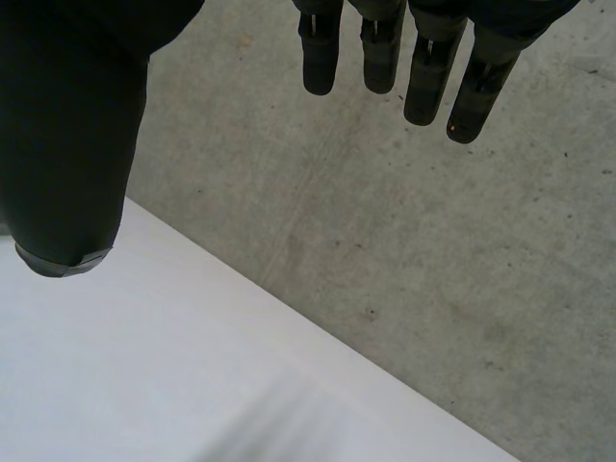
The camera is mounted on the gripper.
Input: Which object lies further away from the lens, the spot at 280,164 or the spot at 279,360? Tell me briefly.
Output: It would be the spot at 280,164.
Input: What is the true 3D distance from the spot at 279,360 to the spot at 280,164? Measure in cm. Tell me briefly.
Output: The distance is about 36.4 cm.
Input: At what distance from the camera does the spot at 470,369 appear? Measure in cm. Tell me briefly.
Output: The spot at 470,369 sits about 61.7 cm away.
Input: Does the spot at 231,243 appear deeper in the image than the spot at 129,327?
Output: yes
Input: What depth would a depth sensor at the camera report for the spot at 130,242? Measure in cm. Tell me briefly.
Output: 64.8 cm, roughly.
Input: What's the distance from my viewpoint to the spot at 303,372? Measure in cm. Tell me briefly.
Output: Depth: 52.7 cm.
